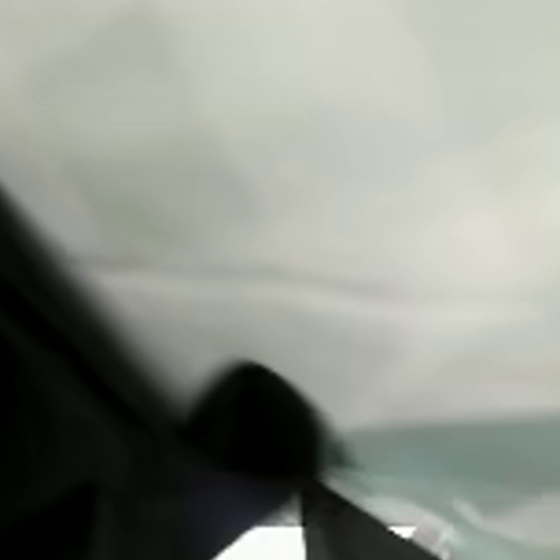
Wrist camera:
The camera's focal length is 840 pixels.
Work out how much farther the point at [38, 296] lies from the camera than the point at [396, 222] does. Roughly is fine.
0.06 metres

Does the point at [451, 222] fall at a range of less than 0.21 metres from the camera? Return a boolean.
true

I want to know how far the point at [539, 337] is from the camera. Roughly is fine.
0.14 metres

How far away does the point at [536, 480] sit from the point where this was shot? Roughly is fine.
0.15 metres

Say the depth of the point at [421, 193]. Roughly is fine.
0.14 metres

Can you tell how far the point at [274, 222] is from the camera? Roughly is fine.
0.16 metres

